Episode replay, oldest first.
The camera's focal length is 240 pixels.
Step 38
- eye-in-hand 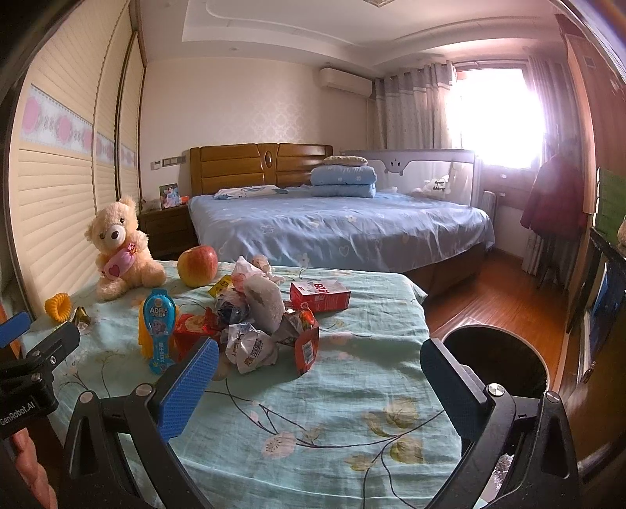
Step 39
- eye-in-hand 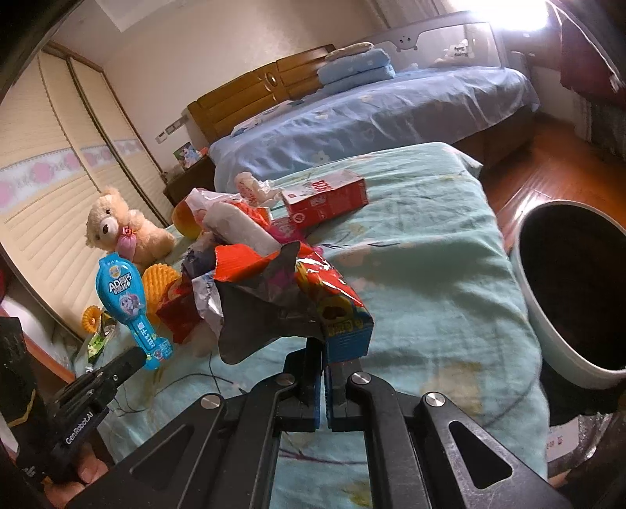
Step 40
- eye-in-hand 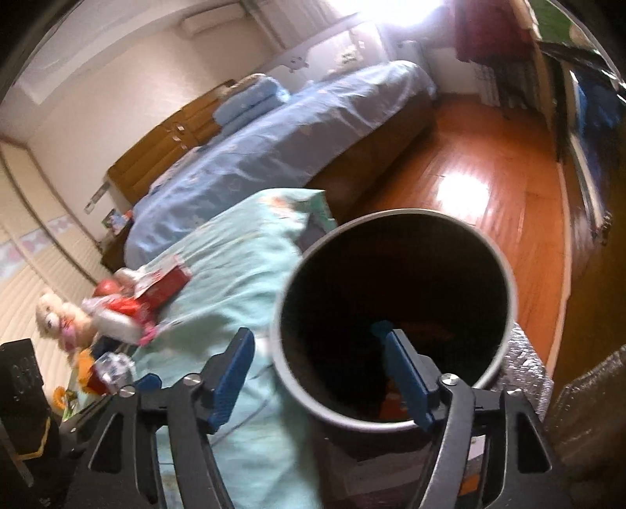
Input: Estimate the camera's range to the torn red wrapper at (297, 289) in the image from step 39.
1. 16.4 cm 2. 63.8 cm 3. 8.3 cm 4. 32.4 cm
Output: 3
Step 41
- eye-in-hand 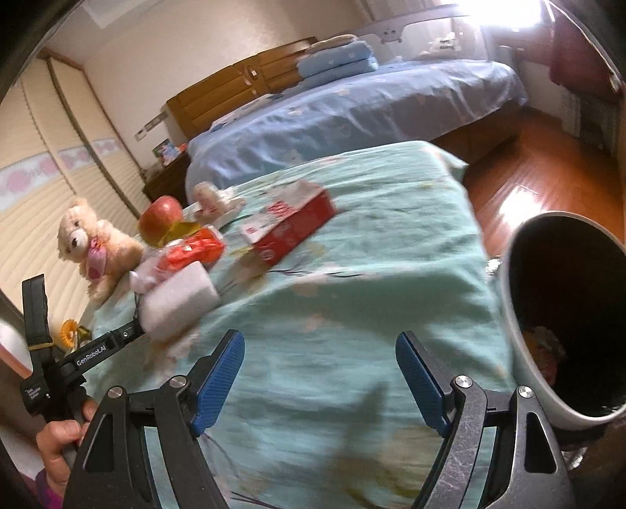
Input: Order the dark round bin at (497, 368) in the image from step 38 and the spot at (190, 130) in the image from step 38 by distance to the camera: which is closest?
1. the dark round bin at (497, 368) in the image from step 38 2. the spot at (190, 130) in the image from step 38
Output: 1
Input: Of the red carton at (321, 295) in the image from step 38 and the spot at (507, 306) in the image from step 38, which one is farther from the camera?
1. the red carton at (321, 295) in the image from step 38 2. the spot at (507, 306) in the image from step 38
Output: 2
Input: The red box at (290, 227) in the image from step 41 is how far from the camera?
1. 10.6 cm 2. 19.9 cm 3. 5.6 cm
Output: 2
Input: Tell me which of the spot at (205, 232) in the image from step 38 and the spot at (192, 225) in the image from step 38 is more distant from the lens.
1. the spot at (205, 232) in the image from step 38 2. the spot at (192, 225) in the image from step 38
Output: 2
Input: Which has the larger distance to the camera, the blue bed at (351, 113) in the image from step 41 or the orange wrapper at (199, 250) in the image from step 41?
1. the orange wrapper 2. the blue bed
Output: 2
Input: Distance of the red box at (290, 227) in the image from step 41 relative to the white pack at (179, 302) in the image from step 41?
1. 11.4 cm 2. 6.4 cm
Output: 1
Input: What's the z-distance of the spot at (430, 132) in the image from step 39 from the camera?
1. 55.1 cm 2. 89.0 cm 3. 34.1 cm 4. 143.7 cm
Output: 1
